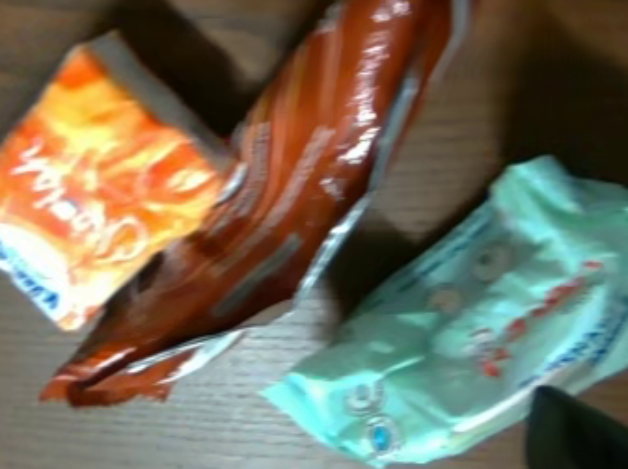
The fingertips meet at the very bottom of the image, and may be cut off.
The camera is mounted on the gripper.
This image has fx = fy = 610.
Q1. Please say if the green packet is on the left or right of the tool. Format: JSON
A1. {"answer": "right"}

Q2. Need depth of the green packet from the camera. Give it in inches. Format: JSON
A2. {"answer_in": 5.6}

